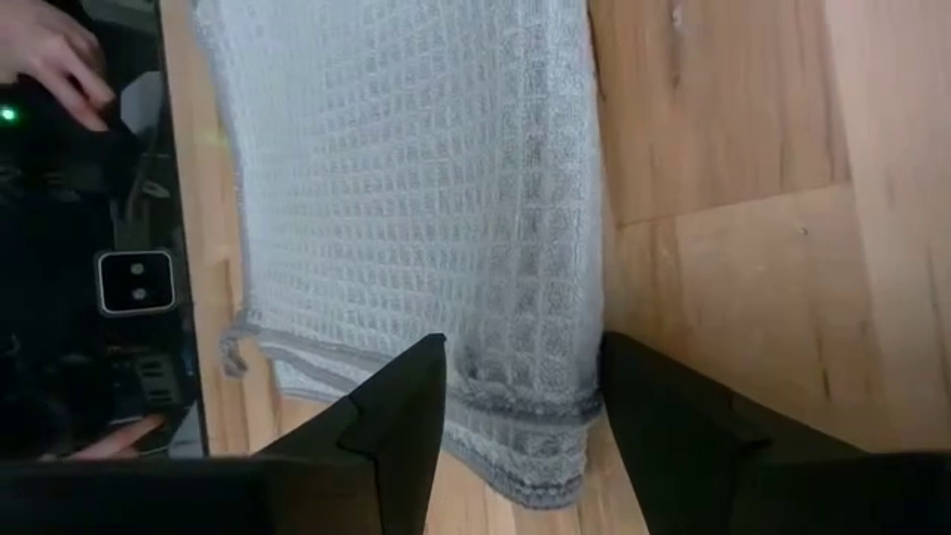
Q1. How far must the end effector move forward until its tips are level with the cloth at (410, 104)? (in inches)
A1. 2.2 in more.

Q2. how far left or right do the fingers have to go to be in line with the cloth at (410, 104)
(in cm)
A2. 3.2 cm to the left to line up with the cloth at (410, 104).

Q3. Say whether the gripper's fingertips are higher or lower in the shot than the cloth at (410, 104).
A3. In the shot, the gripper's fingertips appear lower than the cloth at (410, 104).

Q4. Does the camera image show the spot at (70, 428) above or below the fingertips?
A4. The spot at (70, 428) appears below the fingertips in the camera image.

